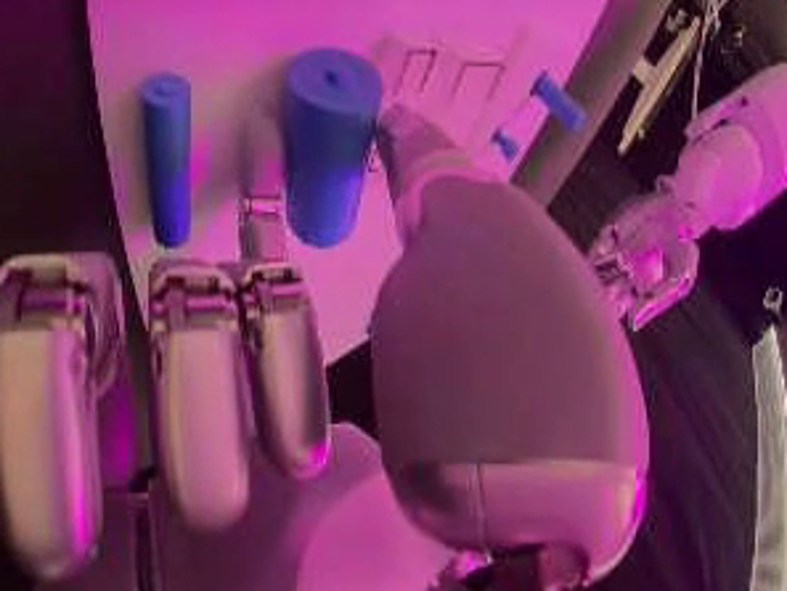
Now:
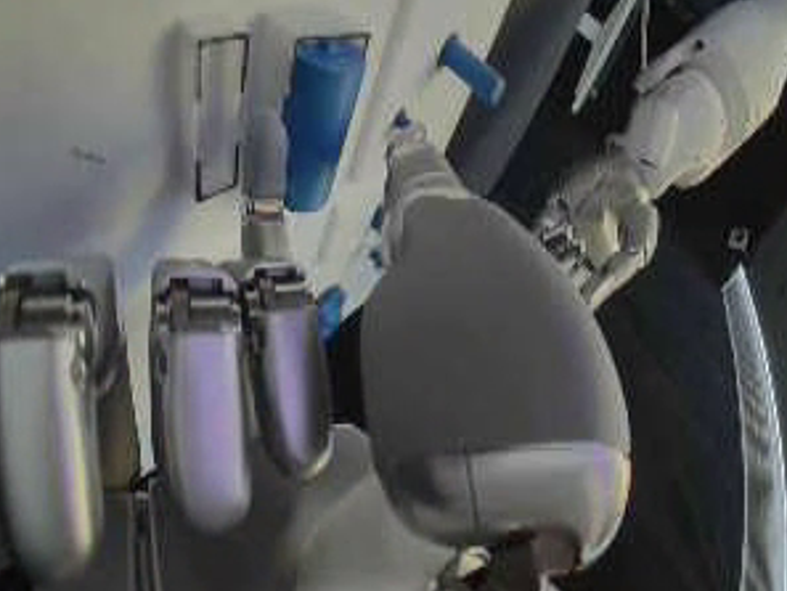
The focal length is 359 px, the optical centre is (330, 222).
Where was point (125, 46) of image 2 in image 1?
[351, 38]
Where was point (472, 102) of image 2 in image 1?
[549, 126]
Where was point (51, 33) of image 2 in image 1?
[309, 13]
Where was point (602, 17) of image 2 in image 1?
[655, 59]
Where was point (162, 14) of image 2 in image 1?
[379, 21]
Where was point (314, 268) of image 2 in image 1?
hidden
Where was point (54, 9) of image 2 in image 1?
out of view
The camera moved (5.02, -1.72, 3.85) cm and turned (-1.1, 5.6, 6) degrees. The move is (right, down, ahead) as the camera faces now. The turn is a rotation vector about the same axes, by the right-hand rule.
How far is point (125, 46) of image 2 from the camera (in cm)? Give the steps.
Same point in image 1: (351, 38)
Lens distortion: too large to triangulate
Depth by eye ≈ 9.2 cm
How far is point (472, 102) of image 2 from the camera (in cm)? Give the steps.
Same point in image 1: (549, 126)
Lens distortion: too large to triangulate
Depth by eye ≈ 33.2 cm
